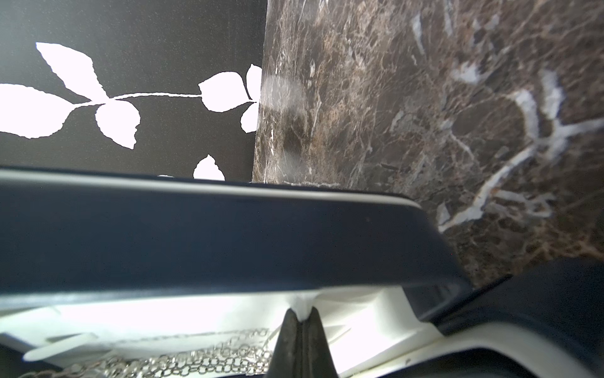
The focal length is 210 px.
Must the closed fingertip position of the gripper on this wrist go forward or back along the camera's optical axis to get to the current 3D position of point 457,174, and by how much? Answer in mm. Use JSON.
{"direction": "forward", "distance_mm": 29}

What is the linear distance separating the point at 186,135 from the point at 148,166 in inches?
4.31

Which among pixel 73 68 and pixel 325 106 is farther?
pixel 73 68

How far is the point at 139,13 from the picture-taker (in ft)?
0.99

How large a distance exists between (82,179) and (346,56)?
8.01 inches

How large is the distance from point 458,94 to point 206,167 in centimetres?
51.9

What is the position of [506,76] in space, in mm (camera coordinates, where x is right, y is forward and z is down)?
(98, 100, -52)

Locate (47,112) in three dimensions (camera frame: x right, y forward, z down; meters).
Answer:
(-0.396, 0.332, -0.120)

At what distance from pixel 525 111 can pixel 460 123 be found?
0.086ft

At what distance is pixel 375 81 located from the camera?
0.17 meters

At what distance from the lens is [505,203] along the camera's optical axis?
10.7cm

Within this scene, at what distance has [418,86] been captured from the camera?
0.14m

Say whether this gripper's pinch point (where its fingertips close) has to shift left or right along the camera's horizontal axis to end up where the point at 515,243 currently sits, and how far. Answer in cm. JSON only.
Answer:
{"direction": "right", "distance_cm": 10.8}

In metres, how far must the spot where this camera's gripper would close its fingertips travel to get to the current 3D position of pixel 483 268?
0.11

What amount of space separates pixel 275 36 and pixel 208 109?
199 mm

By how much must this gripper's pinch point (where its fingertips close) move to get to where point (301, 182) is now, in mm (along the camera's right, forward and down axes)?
(3, 211, -67)

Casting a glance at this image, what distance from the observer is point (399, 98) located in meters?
0.15

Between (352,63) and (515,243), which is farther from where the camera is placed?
(352,63)

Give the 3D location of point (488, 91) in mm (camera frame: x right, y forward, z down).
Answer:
(96, 106, -49)

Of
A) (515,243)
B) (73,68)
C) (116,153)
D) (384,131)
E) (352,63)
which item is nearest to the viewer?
(515,243)

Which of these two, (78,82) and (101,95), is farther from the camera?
(101,95)

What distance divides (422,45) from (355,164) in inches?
3.71

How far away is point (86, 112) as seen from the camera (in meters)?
0.35

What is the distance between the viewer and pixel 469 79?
0.370ft

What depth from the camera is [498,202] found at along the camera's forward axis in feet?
0.36

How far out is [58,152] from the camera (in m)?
0.38

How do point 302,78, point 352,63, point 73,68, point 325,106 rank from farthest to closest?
point 73,68 > point 302,78 > point 325,106 > point 352,63
